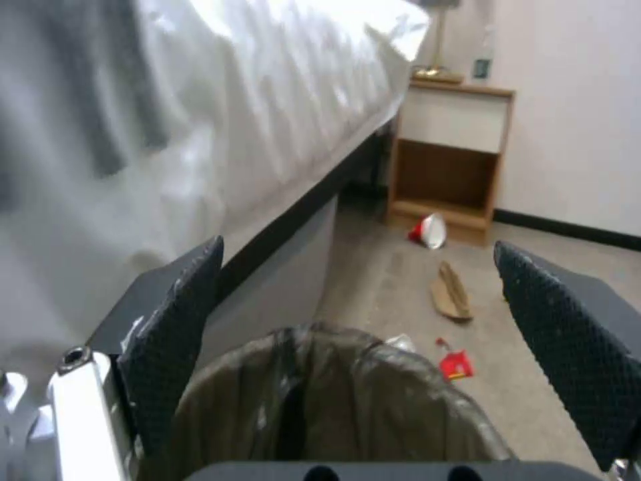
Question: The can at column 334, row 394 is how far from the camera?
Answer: About 27.5 centimeters

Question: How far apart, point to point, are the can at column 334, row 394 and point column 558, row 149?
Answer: About 140.4 centimeters

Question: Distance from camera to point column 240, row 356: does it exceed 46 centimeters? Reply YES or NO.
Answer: NO

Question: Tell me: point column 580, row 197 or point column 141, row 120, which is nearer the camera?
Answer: Point column 141, row 120

